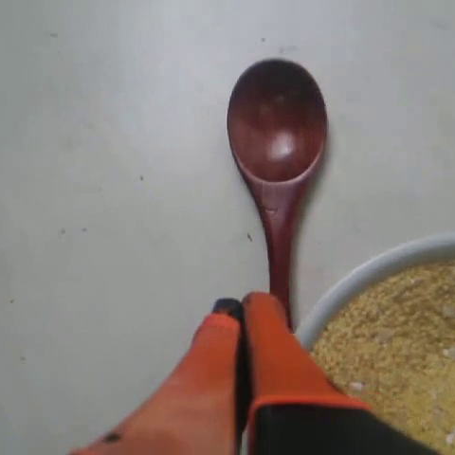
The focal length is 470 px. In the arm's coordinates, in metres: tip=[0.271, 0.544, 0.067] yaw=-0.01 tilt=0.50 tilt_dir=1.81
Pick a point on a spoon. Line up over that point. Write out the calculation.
Spoon: at (276, 111)
Where the gripper would land: (262, 313)
Gap right in the image ~ 0.006 m
Gap up in the image ~ 0.083 m
Image right, in the arm's axes = (cos(yaw), sin(yaw)) = (cos(-0.01), sin(-0.01)) = (1.000, -0.010)
Image up, in the arm's axes = (-sin(yaw), cos(yaw)) = (0.010, 1.000)
Move = gap right * image right + gap up * image up = 0.006 * (1.000, -0.010) + 0.083 * (0.010, 1.000) = (0.007, 0.083) m
New position = tip + move = (0.271, 0.544) + (0.007, 0.083) = (0.278, 0.627) m
Distance to move = sqrt(0.007**2 + 0.083**2) = 0.083 m
Lined up already (within 0.02 m)? 0.083 >= 0.02, so no
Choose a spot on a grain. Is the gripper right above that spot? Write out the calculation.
Grain: at (439, 343)
Where the gripper would land: (262, 313)
Gap right in the image ~ 0.064 m
Gap up in the image ~ -0.008 m
Image right, in the arm's axes = (cos(yaw), sin(yaw)) = (cos(-0.01), sin(-0.01)) = (1.000, -0.010)
Image up, in the arm's axes = (-sin(yaw), cos(yaw)) = (0.010, 1.000)
Move = gap right * image right + gap up * image up = 0.064 * (1.000, -0.010) + (-0.008) * (0.010, 1.000) = (0.064, -0.009) m
New position = tip + move = (0.271, 0.544) + (0.064, -0.009) = (0.335, 0.535) m
Distance to move = sqrt(0.064**2 + (-0.009)**2) = 0.065 m
Lined up (within 0.02 m)? 0.065 >= 0.02, so no
